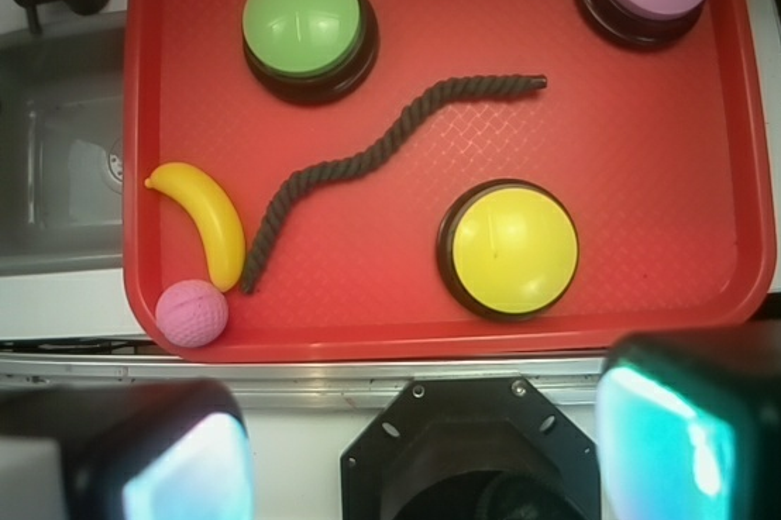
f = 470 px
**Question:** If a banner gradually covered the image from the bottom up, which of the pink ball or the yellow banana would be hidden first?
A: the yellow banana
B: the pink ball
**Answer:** B

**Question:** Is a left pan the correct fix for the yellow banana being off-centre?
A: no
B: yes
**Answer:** B

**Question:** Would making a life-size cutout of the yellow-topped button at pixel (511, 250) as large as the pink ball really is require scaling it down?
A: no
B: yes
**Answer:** B

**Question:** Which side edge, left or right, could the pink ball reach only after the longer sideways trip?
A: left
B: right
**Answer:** B

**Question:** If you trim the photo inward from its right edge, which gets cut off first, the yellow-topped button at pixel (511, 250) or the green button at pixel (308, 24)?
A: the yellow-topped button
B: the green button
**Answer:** A

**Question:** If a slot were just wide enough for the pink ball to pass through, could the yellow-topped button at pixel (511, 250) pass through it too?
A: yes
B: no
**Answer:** B

